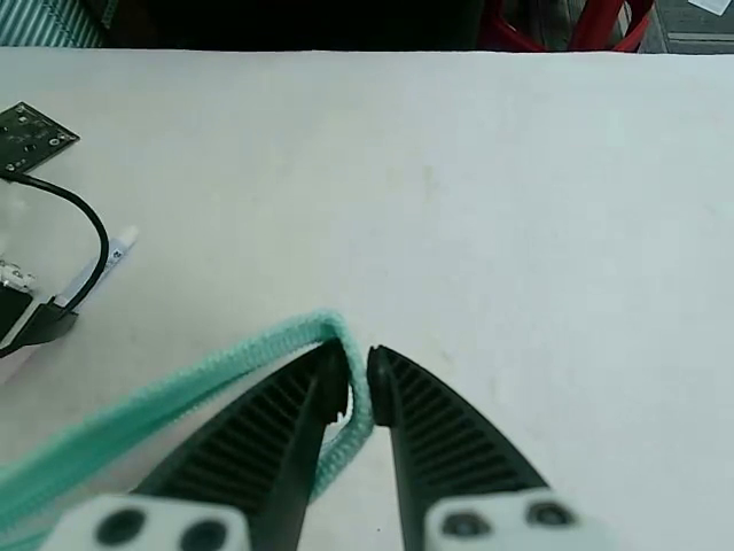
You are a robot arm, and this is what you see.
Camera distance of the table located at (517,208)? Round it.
33 centimetres
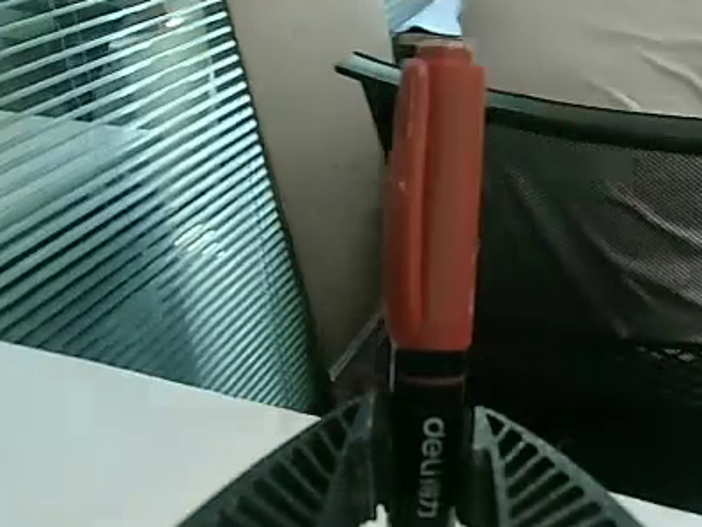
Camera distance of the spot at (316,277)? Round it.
133 centimetres
